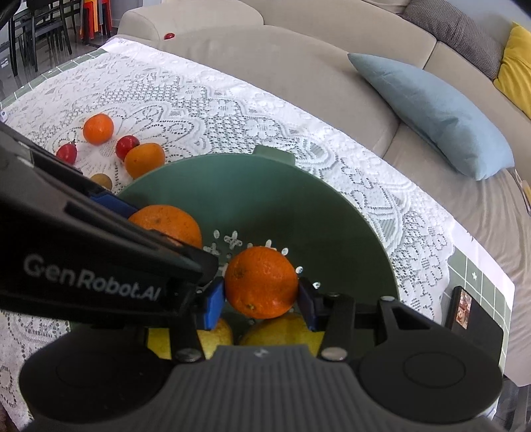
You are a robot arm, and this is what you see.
To drag a selection box from the center of the orange near <261, 278> to the center of the green colander in top-origin pixel coordinates, would the y displacement be negative or positive?
A: positive B: negative
Answer: B
If the photo is rotated 180 degrees, on which side of the red tomato near <126, 143> does the green colander appear, right or left?
A: right B: left
Answer: B
If this shot were displayed mirrored, like a selfie preview, is the green colander on the left or right of the red tomato near <126, 143>?
A: left B: right
Answer: A
Assuming the orange near <261, 278> and the green colander were identical in real size, which would cover fewer pixels, the orange near <261, 278> or the green colander?
A: the orange B: the green colander
Answer: B
